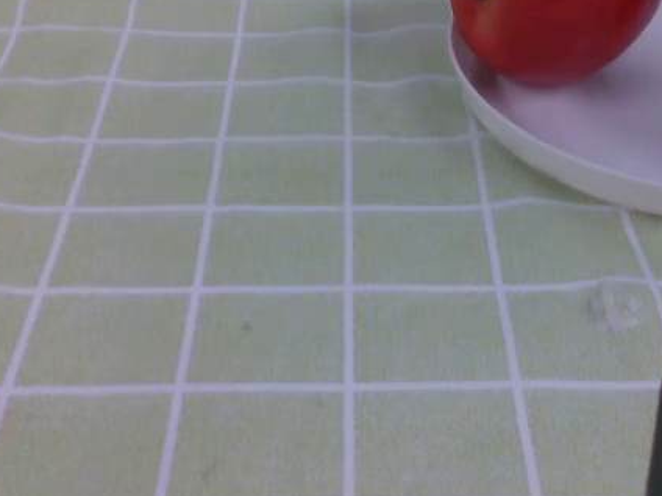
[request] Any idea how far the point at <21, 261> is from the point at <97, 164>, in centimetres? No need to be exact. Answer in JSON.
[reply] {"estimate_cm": 5}
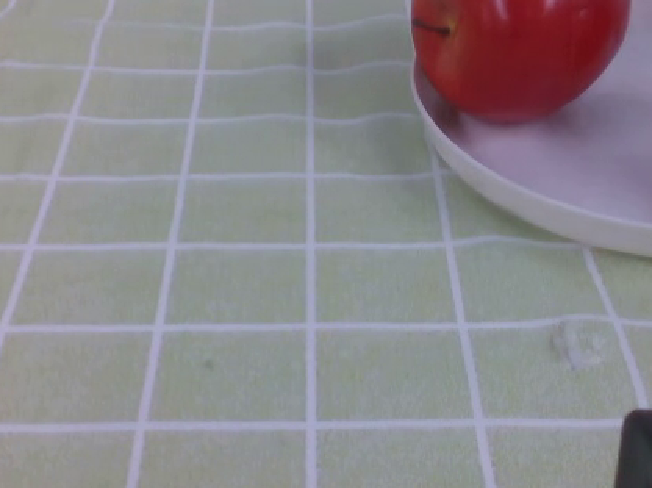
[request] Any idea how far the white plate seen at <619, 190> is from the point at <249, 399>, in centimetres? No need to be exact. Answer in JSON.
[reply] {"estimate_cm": 16}
